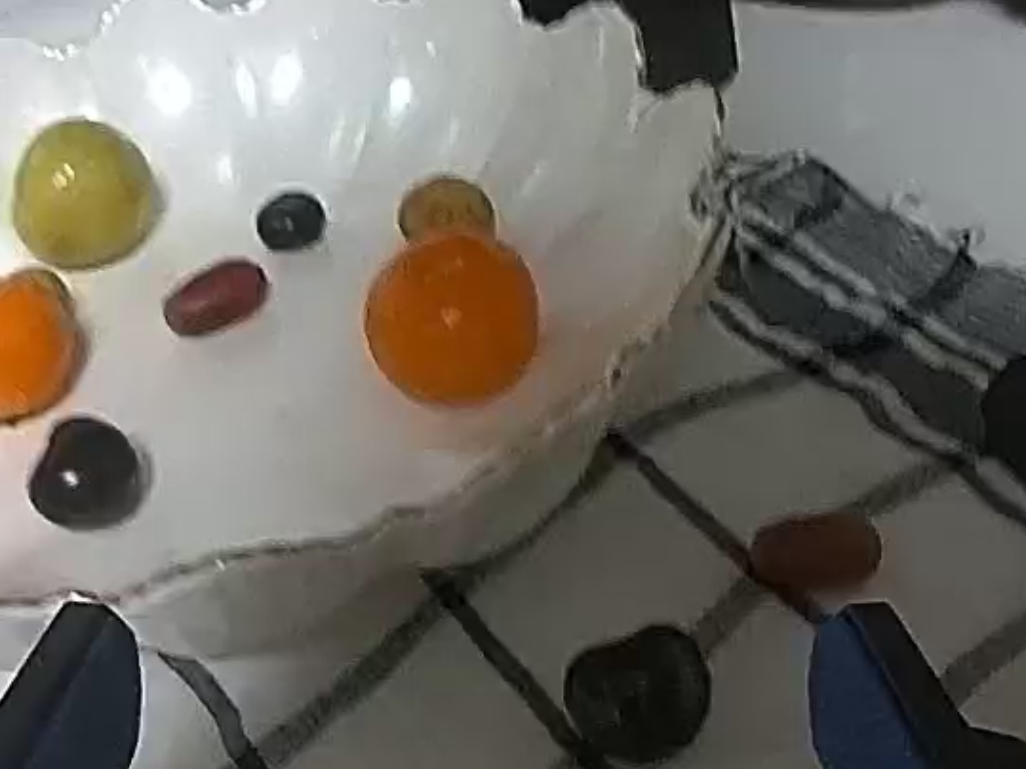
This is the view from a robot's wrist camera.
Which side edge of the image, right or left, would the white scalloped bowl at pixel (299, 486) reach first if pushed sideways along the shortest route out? Left
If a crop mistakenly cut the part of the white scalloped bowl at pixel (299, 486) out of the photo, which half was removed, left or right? Left
